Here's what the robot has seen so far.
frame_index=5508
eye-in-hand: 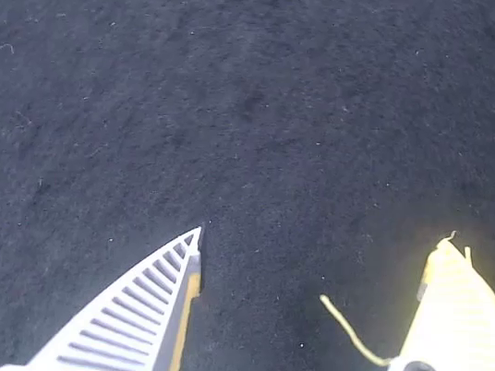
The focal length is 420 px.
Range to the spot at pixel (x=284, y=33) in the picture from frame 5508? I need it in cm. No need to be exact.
24
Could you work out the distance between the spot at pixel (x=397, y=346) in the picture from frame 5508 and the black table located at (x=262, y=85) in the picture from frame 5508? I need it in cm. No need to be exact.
15
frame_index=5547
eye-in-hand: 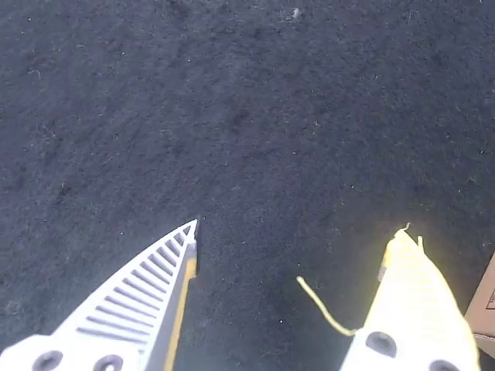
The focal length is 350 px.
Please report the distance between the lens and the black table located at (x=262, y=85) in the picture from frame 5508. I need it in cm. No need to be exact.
23
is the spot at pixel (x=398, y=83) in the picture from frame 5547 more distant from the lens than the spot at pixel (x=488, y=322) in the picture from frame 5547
yes
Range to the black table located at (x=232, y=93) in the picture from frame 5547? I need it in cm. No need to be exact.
23
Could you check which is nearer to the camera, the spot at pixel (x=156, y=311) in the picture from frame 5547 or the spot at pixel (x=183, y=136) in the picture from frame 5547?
spot at pixel (x=156, y=311) in the picture from frame 5547
